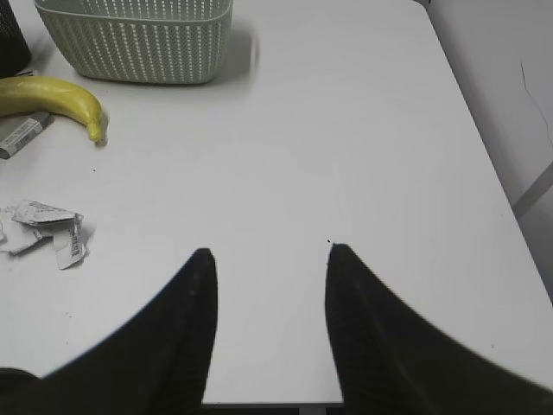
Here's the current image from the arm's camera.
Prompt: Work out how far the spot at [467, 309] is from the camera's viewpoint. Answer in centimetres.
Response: Somewhere near 36 cm.

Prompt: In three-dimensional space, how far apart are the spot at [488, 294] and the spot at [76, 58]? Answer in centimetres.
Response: It comes to 49 cm.

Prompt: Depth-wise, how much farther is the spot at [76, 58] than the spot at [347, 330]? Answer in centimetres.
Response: My estimate is 38 cm.

